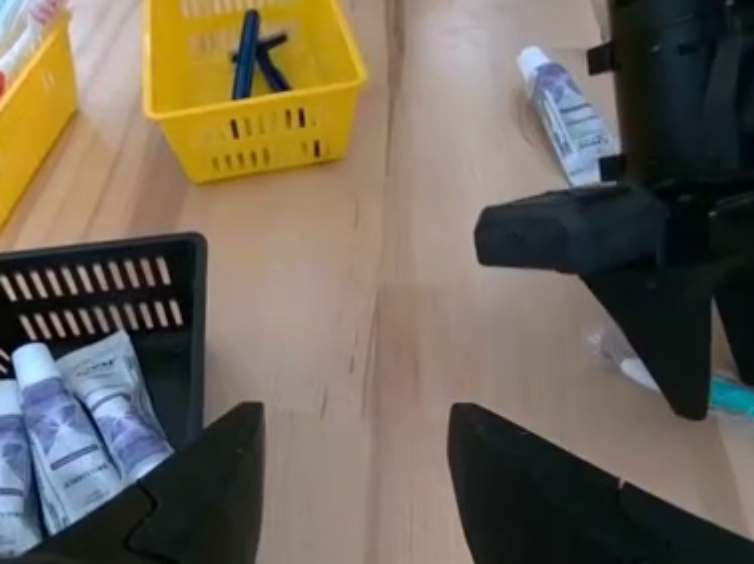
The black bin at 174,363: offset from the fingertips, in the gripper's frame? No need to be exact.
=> left: 0.07 m, then down: 0.06 m, then forward: 0.17 m
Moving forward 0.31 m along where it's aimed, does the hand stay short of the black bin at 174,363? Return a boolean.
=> false
